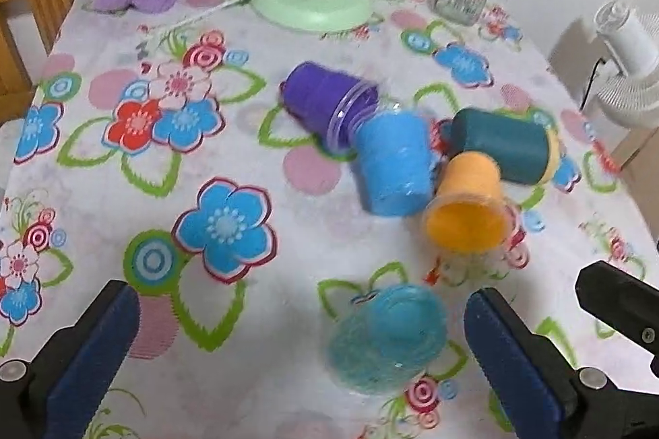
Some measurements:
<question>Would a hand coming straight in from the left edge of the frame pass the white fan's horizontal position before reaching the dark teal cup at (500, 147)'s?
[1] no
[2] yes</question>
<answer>1</answer>
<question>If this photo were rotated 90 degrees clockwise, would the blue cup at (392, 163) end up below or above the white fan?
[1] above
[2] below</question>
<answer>1</answer>
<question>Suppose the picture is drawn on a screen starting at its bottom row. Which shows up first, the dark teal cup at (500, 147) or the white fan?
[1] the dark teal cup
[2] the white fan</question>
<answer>1</answer>
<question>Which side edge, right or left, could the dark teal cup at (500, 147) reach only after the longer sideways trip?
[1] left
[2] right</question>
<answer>1</answer>
